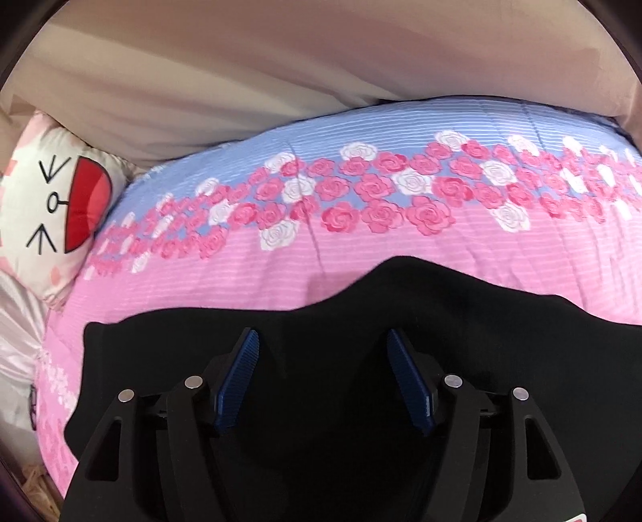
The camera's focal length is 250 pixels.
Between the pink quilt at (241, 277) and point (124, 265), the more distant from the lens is point (124, 265).
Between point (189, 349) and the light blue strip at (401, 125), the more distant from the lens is the light blue strip at (401, 125).
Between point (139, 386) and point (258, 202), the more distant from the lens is point (258, 202).
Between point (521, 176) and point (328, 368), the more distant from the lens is point (521, 176).
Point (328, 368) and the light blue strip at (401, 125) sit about 0.259 metres from each other.
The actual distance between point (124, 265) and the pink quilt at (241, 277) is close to 0.220 metres.
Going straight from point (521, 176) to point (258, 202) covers 0.257 metres.
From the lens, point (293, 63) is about 0.190 metres away.
